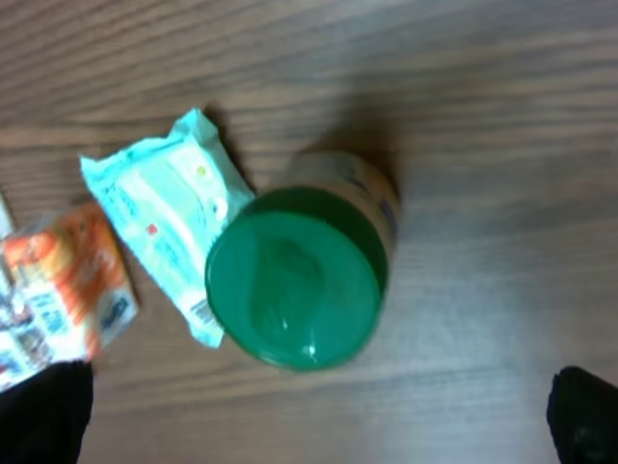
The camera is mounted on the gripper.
> If a cover slid in from the right edge of the image, would the teal packet at <169, 190> be hidden after or before the green-lidded round jar?
after
> In a horizontally flipped copy of this photo, which side of the teal packet at <169, 190> would the green-lidded round jar be on: right or left?
left
